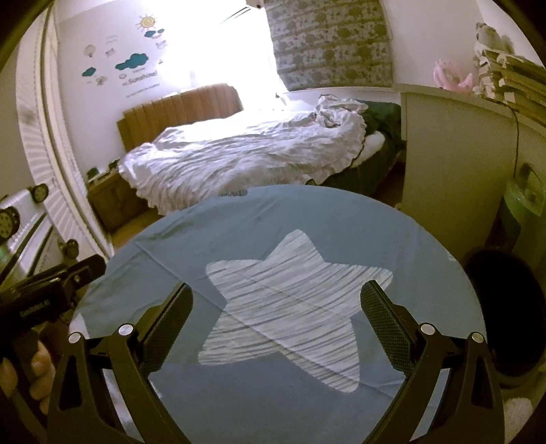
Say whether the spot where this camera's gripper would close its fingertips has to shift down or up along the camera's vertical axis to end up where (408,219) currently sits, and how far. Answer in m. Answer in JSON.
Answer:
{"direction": "up", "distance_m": 0.051}

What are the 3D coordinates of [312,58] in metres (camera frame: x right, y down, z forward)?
(0.356, -1.597, 1.490)

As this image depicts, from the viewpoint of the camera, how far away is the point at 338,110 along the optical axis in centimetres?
126.0

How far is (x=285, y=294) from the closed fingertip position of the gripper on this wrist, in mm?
97

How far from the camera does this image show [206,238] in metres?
0.325

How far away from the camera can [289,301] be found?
0.212 m

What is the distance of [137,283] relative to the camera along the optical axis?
25.9cm

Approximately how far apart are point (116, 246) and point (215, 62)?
2471 millimetres

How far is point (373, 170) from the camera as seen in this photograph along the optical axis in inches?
40.14

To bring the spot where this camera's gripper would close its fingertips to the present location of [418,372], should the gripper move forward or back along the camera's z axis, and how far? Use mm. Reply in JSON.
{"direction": "back", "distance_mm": 88}

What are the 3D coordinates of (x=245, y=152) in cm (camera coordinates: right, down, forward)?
(-16.6, -43.5, 115.2)

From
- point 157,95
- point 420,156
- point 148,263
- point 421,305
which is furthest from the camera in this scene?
point 157,95

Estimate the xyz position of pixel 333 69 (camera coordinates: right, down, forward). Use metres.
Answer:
(0.525, -1.428, 1.452)

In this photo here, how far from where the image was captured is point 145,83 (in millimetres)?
1604

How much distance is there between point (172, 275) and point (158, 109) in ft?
7.601

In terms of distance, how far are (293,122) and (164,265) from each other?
1555 millimetres

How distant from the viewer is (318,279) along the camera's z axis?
0.747 feet

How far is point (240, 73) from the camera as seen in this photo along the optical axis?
2.156m

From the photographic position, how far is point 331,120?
1.264m

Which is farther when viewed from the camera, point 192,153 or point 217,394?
point 192,153

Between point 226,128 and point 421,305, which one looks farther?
point 226,128

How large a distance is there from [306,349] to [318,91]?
212.6 cm

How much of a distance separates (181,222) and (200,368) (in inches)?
10.67

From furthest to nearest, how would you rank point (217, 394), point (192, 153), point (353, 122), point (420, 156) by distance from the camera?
point (192, 153), point (353, 122), point (420, 156), point (217, 394)

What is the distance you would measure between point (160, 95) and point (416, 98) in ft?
8.161

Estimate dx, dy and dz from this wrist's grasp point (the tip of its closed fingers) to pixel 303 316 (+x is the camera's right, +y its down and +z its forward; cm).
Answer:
(2.7, 4.9, 6.6)

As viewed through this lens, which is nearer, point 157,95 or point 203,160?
point 203,160
